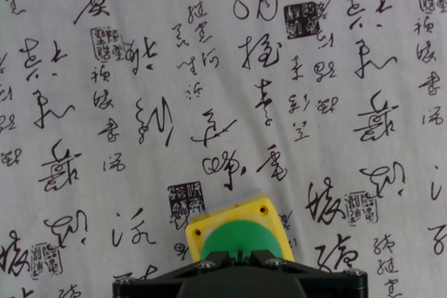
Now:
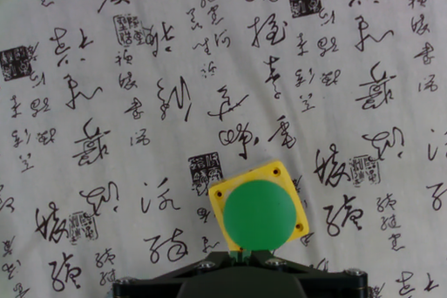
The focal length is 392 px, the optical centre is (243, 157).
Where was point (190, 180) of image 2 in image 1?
[168, 212]
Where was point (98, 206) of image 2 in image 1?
[64, 237]
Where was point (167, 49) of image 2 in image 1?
[149, 66]
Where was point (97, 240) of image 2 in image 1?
[61, 275]
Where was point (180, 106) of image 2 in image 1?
[161, 130]
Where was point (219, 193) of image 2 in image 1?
[197, 232]
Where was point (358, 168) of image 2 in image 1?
[354, 205]
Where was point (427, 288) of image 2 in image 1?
out of view
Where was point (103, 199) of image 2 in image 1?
[70, 230]
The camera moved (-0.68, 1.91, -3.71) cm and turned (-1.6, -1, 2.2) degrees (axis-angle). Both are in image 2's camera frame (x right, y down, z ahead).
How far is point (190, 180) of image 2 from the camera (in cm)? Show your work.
Match in image 1: (168, 212)
Lens distortion: small
Without the rotation = (168, 212) rotated by (1.6, 1, -2.2) degrees = (177, 203)
Disparity in y = 203 − 180 = 23 px
Pixels from centre = 203 − 157 = 46 px
Depth = (focal length × move down − pixels from centre × move ahead) / disparity = (392 × 1.91 − 46 × (-3.71)) / 23 = (748.72 − (-170.66)) / 23 = 919.38 / 23 = 40.0 cm
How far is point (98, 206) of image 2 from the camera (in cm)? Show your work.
Match in image 1: (64, 237)
Lens distortion: small
Without the rotation = (64, 237) rotated by (1.6, 1, -2.2) degrees = (76, 232)
Disparity in y = 232 − 206 = 26 px
Pixels from centre = 232 − 157 = 75 px
Depth = (focal length × move down − pixels from centre × move ahead) / disparity = (392 × 1.91 − 75 × (-3.71)) / 26 = (748.72 − (-278.25)) / 26 = 1026.97 / 26 = 39.5 cm
